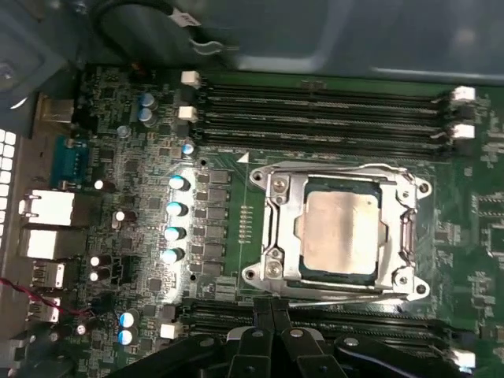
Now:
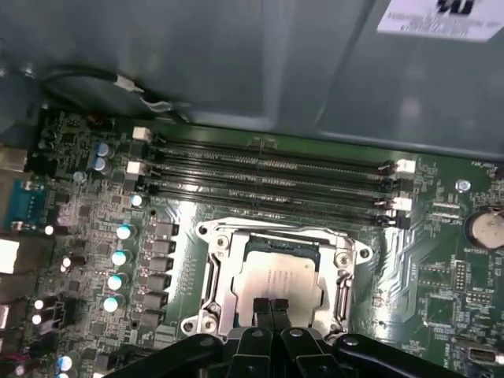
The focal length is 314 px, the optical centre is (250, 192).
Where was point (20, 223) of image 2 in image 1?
[64, 182]
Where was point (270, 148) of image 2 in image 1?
[320, 89]
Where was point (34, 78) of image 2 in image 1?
[85, 13]
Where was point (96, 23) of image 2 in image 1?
out of view
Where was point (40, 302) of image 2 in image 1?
[96, 259]
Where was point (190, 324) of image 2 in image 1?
[251, 273]
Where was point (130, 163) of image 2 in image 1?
[182, 108]
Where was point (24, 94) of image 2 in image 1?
[74, 33]
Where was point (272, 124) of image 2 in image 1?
[323, 65]
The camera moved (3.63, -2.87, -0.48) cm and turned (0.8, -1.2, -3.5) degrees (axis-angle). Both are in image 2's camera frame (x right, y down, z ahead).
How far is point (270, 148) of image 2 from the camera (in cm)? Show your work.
Same point in image 1: (320, 89)
Lens distortion: small
Without the rotation = (320, 89) rotated by (-0.8, 1.2, 3.5) degrees = (333, 98)
Disparity in x = 333 - 270 = 63 px
Pixels from centre = 333 - 250 = 83 px
Depth = (focal length * move right - pixels from centre * move ahead) / disparity = (314 * 3.63 - 83 * (-0.48)) / 63 = (1139.82 - (-39.84)) / 63 = 1179.66 / 63 = 18.7 cm
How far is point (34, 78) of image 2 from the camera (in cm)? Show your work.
Same point in image 1: (85, 13)
Lens distortion: small
Without the rotation = (85, 13) rotated by (-0.8, 1.2, 3.5) degrees = (105, 11)
Disparity in x = 105 - 34 = 71 px
Pixels from centre = 105 - 250 = -145 px
Depth = (focal length * move right - pixels from centre * move ahead) / disparity = (314 * 3.63 - (-145) * (-0.48)) / 71 = (1139.82 - 69.6) / 71 = 1070.22 / 71 = 15.1 cm
